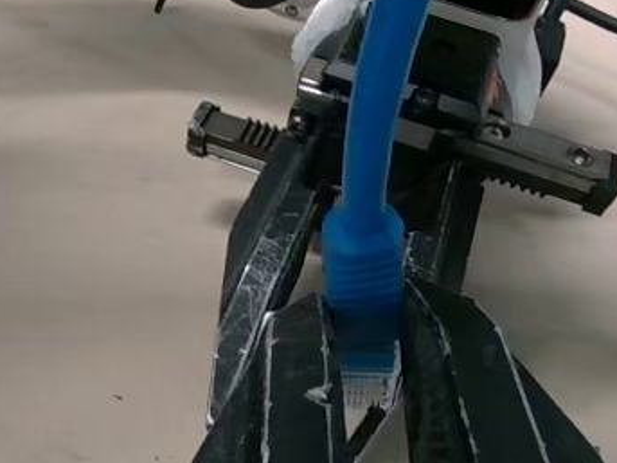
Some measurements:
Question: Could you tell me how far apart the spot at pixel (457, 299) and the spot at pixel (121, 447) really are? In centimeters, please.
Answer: Approx. 8.5 cm.

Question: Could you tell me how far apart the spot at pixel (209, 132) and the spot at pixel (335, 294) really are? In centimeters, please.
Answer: Approx. 10.1 cm.

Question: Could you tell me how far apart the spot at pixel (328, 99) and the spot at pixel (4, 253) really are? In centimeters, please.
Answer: Approx. 9.0 cm.

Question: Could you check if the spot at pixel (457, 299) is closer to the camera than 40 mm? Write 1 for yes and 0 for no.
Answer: 0

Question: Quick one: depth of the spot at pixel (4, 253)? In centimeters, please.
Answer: Approx. 17.5 cm.

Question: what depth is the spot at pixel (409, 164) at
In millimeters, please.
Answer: Approx. 159 mm.

